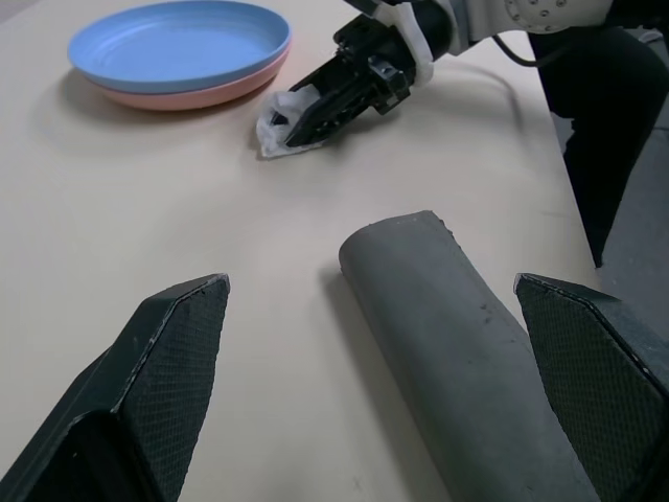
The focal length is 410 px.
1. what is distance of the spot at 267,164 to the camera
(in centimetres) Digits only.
29.2
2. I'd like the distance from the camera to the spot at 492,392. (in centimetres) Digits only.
15.8
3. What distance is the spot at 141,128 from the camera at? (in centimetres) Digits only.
32.6
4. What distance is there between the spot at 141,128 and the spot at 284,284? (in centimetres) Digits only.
20.0
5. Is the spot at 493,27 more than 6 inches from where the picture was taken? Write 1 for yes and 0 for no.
1
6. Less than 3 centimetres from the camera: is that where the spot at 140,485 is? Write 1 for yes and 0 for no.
0
